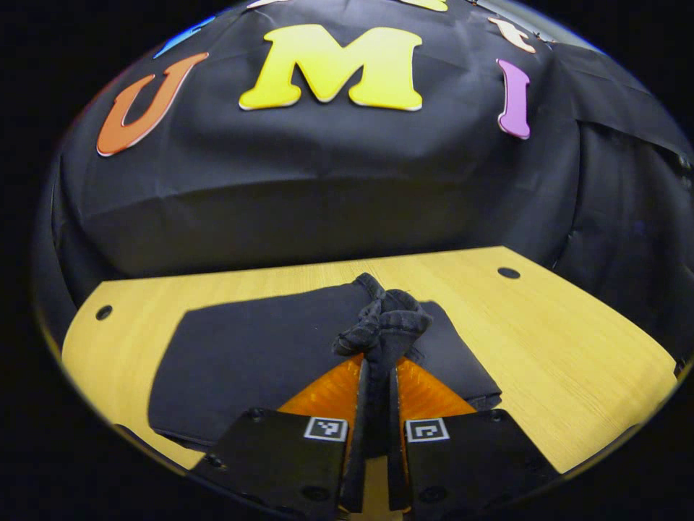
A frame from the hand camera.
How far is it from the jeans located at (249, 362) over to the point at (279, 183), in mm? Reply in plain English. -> Straight-line distance, the jeans located at (249, 362) to the point at (279, 183): 325 millimeters.
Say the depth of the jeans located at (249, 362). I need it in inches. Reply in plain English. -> The range from the camera to the jeans located at (249, 362) is 7.9 inches.
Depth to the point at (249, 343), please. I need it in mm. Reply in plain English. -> The point at (249, 343) appears at a camera distance of 229 millimeters.
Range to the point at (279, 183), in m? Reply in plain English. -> The point at (279, 183) sits 0.382 meters from the camera.
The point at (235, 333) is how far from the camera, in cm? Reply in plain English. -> The estimated depth of the point at (235, 333) from the camera is 24.7 centimeters.
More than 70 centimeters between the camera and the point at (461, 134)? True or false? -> false
